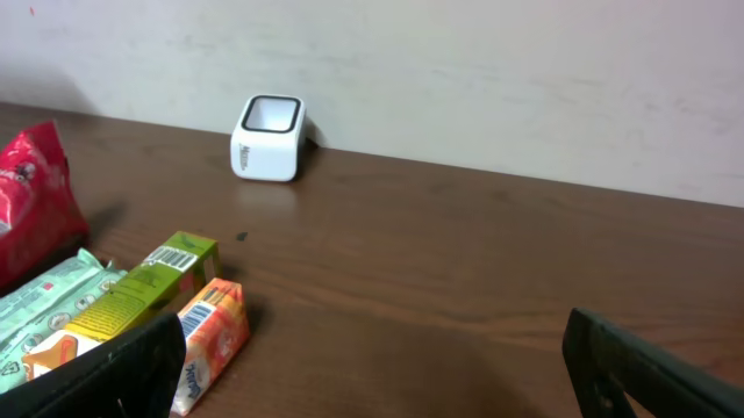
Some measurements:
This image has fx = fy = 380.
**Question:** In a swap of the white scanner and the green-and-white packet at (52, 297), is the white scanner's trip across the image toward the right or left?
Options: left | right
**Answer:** left

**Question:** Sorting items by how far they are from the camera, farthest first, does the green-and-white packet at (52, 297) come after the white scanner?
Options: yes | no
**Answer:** yes

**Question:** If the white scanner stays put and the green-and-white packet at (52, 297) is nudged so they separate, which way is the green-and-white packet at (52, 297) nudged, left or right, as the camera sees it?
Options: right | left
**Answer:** left

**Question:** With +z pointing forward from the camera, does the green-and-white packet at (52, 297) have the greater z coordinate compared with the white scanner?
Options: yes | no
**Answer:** no

